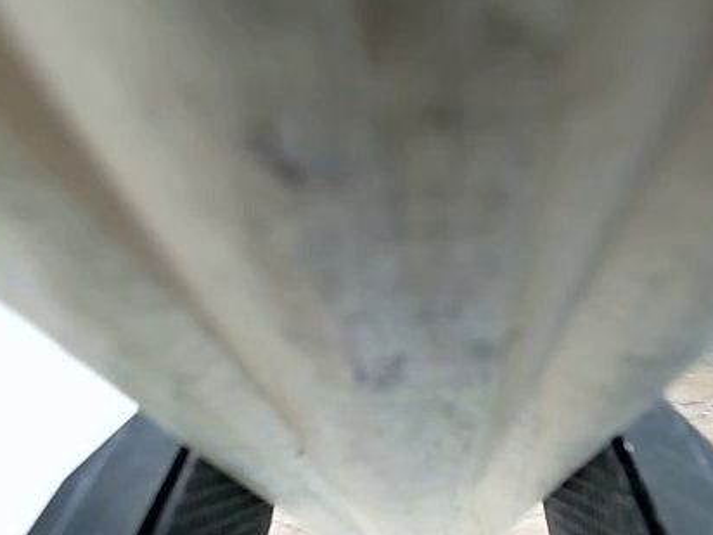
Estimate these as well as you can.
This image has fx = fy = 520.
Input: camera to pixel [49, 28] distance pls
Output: Approx. 3.2 cm
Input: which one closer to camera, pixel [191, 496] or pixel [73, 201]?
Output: Pixel [73, 201]
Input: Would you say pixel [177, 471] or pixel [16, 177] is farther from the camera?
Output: Pixel [177, 471]
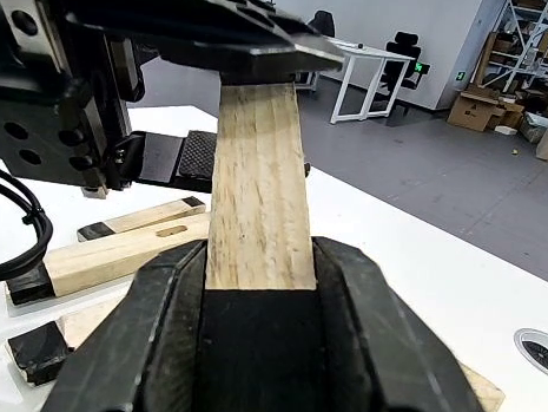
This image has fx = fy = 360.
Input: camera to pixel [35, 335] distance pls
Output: Approx. 21.1 cm
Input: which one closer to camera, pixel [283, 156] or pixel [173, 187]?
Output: Pixel [283, 156]
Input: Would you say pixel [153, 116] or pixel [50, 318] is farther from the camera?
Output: Pixel [153, 116]
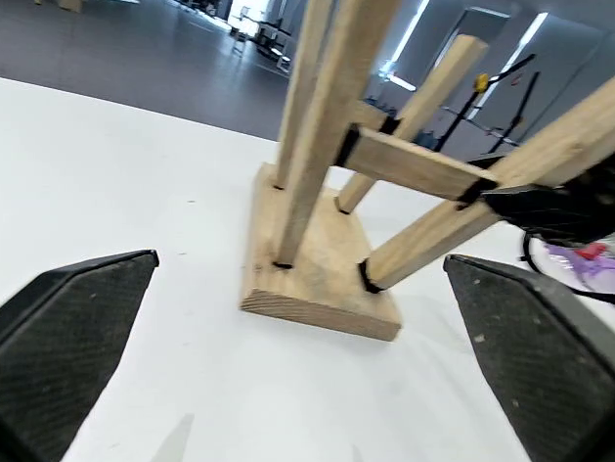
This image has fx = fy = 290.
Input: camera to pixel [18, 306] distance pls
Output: Approx. 5.6 cm
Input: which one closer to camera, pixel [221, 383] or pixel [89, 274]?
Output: Pixel [89, 274]
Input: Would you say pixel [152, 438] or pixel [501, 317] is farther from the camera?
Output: Pixel [152, 438]
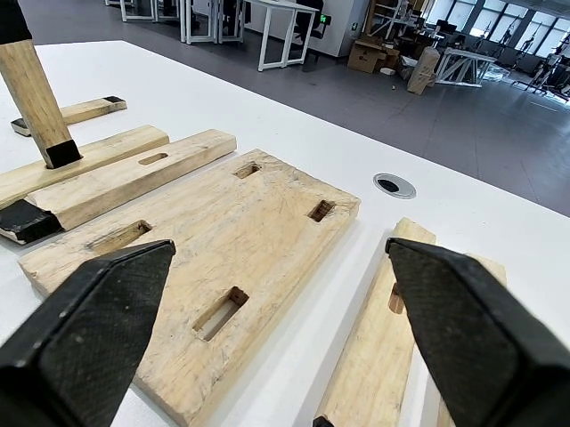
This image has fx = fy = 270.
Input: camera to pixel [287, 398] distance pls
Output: Approx. 15.5 cm
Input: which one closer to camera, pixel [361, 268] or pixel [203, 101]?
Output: Pixel [361, 268]
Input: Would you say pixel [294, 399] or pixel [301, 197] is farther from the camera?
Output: Pixel [301, 197]
